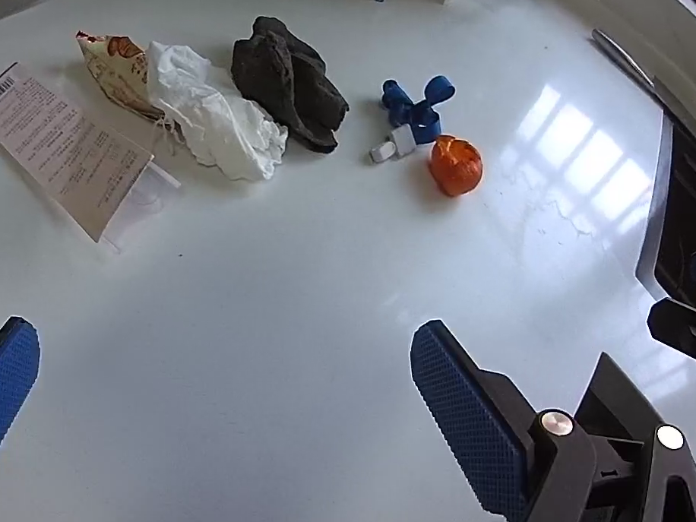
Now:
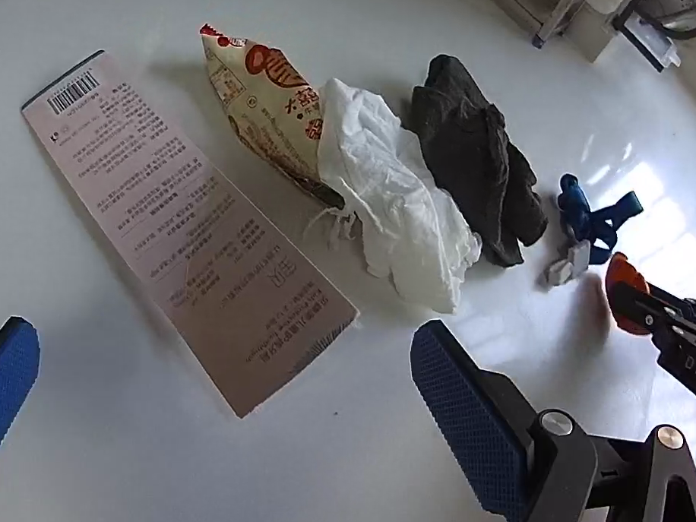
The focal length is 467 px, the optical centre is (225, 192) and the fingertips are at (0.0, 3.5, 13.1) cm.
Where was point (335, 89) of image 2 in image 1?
[153, 47]
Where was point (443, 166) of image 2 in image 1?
[253, 87]
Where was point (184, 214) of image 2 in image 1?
[67, 142]
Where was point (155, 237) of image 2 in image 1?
[50, 159]
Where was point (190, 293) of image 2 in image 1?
[70, 185]
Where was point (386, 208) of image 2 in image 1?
[191, 110]
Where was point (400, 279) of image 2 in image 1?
[220, 161]
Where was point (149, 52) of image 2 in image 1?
[48, 58]
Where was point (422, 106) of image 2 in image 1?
[240, 53]
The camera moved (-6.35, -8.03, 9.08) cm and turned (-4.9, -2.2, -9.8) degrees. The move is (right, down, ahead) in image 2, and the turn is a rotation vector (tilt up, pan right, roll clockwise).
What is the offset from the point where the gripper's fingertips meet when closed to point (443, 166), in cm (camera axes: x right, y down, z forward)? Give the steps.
Match in image 1: (253, 87)
Lens distortion: too large to triangulate
Depth by eye ~ 21.4 cm
Right of the camera ~ 10.8 cm
Down from the camera ~ -1.3 cm
From the fingertips = (right, down, depth) - fingertips = (10.8, -1.3, 21.4) - (0.0, 3.5, 13.1) = (10.8, -4.8, 8.3) cm
If I closed now, would that point be between the fingertips? no
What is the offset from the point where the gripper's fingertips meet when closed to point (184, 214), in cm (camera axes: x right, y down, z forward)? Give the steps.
Match in image 1: (67, 142)
Lens distortion: small
Without the rotation = (67, 142) rotated by (4.9, 2.2, 9.8) degrees = (99, 77)
Parallax in y = 77 - 214 = -137 px
Pixels from centre = 77 - 192 = -115 px
Depth = (focal length * move down - pixels from centre * move ahead) / parallax = (467 * (-8.03) - (-115) * 9.08) / (-137) = (-3750.01 - (-1044.2)) / (-137) = -2705.81 / (-137) = 19.8 cm
Right of the camera = (x - centre x) * depth / focal length = (184 - 225) * 19.8 / 467 = -1.7 cm
Down from the camera = (y - centre y) * depth / focal length = (214 - 192) * 19.8 / 467 = 0.9 cm
From the fingertips = (right, down, depth) - fingertips = (-1.7, 0.9, 19.8) - (0.0, 3.5, 13.1) = (-1.7, -2.6, 6.7) cm
If I closed now, would that point be between the fingertips? no
